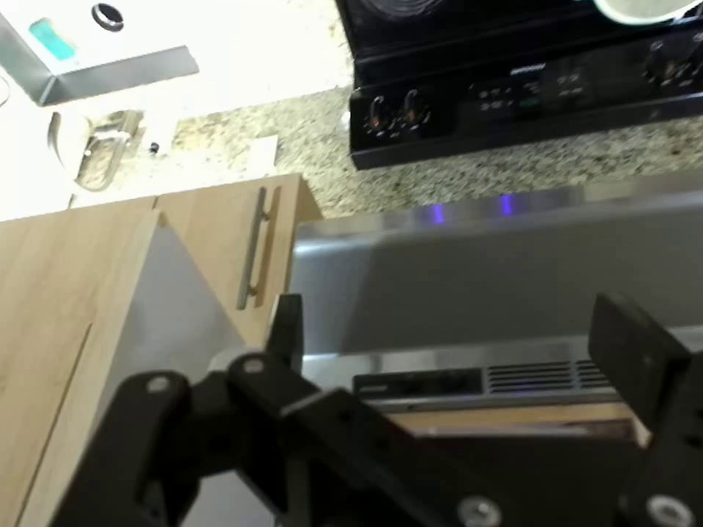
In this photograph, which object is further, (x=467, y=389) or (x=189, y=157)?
(x=189, y=157)

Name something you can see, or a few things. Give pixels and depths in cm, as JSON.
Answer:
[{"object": "stove", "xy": [537, 102], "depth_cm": 113.7}]

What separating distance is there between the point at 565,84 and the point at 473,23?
0.806 feet

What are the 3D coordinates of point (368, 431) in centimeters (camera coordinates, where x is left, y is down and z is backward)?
(-0.3, 2.8, -8.8)

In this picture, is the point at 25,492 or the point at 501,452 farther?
the point at 25,492

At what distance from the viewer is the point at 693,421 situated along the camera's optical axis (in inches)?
3.58

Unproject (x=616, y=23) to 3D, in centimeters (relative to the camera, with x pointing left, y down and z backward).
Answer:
(-56.6, -51.4, -115.0)

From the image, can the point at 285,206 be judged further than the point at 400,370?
Yes

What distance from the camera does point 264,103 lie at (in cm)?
145.9

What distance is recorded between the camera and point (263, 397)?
4.09 inches

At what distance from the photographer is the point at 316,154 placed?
1306mm

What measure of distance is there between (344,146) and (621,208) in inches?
34.23

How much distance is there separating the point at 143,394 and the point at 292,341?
37 millimetres

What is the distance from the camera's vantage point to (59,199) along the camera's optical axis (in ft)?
5.040

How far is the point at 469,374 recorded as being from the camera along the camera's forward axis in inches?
23.55

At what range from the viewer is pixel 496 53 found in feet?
3.960

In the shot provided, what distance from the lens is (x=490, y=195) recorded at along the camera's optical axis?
110.5cm

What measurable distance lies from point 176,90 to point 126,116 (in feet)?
0.697
